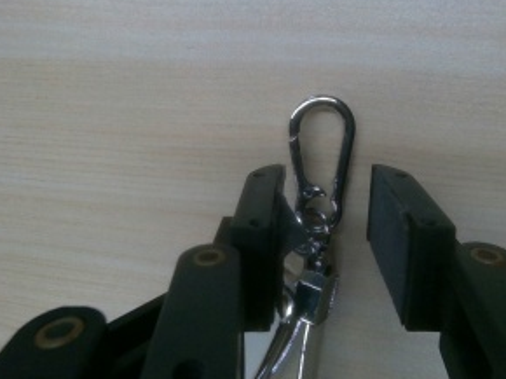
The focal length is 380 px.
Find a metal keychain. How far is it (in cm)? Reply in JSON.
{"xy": [309, 282], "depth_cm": 12.2}
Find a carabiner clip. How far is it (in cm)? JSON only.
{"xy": [313, 217], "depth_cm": 13.2}
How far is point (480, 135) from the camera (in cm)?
12.0
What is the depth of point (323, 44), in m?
0.122
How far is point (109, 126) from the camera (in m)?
0.141
